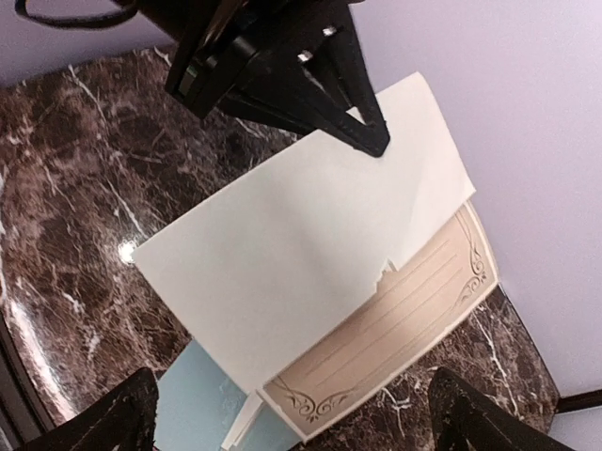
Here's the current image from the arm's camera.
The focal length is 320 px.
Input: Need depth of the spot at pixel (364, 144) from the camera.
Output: 14.3 cm
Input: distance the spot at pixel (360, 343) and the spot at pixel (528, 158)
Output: 53.3 cm
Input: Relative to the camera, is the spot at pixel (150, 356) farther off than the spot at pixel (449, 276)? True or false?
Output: true
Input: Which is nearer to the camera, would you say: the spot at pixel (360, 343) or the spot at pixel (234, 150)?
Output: the spot at pixel (360, 343)
